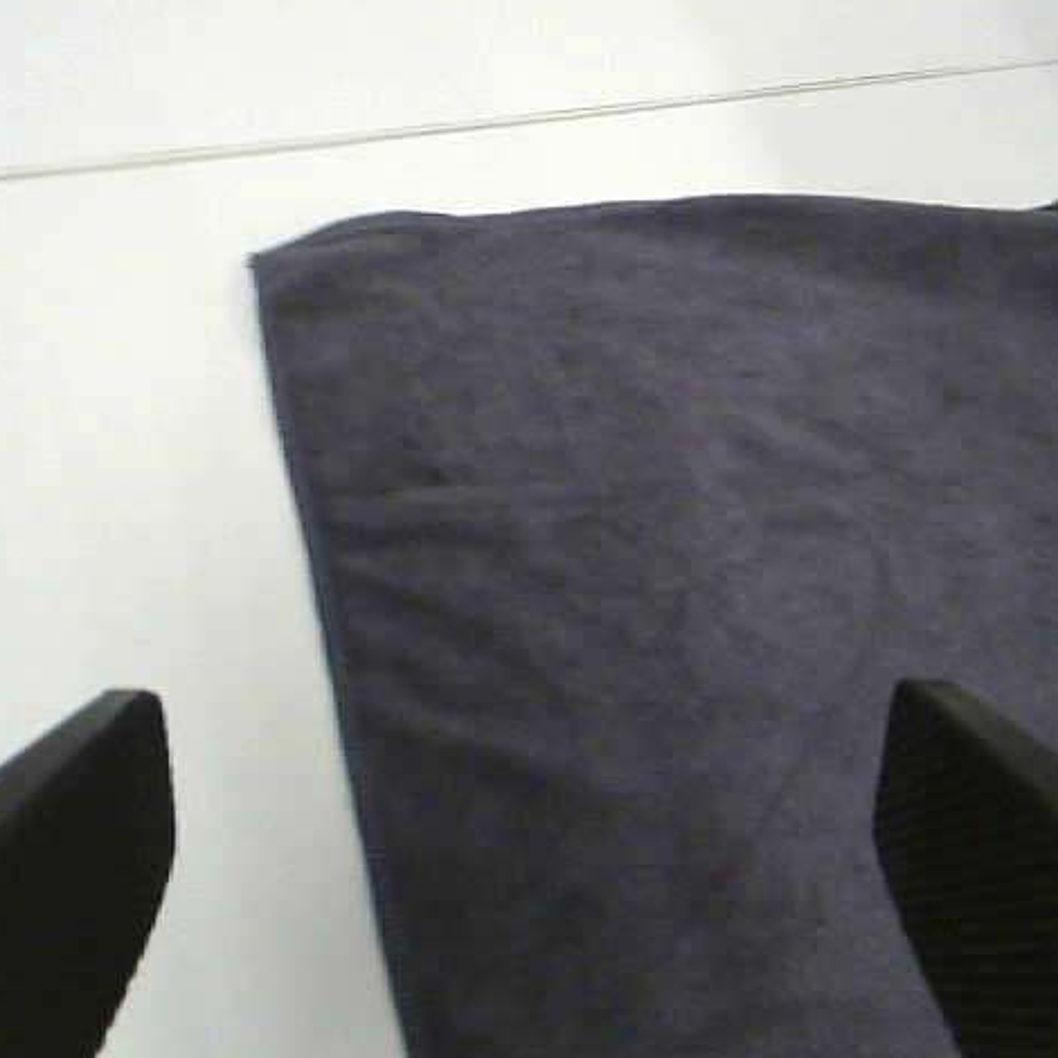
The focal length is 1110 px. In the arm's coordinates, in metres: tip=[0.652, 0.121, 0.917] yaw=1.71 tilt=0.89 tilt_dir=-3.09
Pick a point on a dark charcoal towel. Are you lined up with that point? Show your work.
Dark charcoal towel: pixel (660, 478)
Where the gripper would land if lowered vertically: (425, 963)
Gap right in the image: about 0.070 m
Gap up in the image: about 0.149 m
Image right, in the arm's axes = (cos(yaw), sin(yaw)) = (cos(1.71), sin(1.71)) = (-0.139, 0.990)
Image up, in the arm's axes = (-sin(yaw), cos(yaw)) = (-0.990, -0.139)
Move = gap right * image right + gap up * image up = 0.070 * (-0.139, 0.990) + 0.149 * (-0.990, -0.139) = (-0.157, 0.049) m
New position = tip + move = (0.652, 0.121) + (-0.157, 0.049) = (0.495, 0.170) m
Distance to move = sqrt((-0.157)^2 + 0.049^2) = 0.164 m
Lined up (within 0.02 m)? 0.164 >= 0.02, so no
